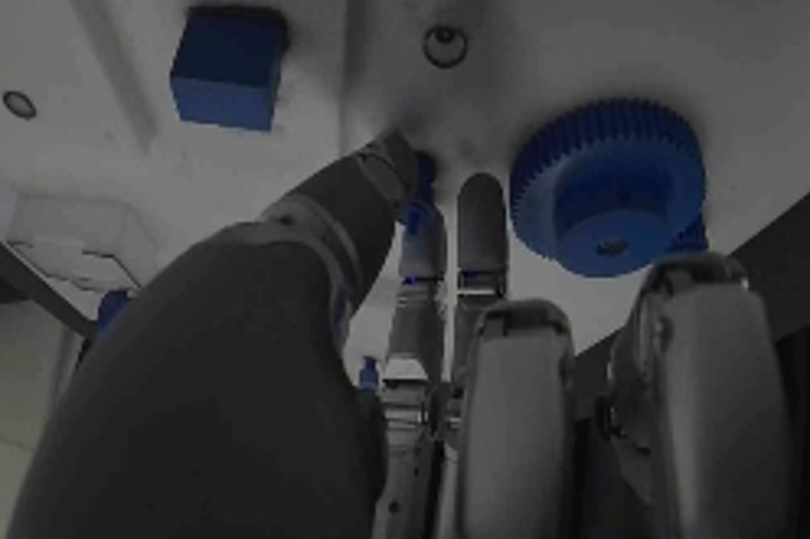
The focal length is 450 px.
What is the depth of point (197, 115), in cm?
9.3
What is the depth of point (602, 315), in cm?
21.9
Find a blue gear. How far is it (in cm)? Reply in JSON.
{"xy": [609, 187], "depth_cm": 10.9}
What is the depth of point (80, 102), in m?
0.12
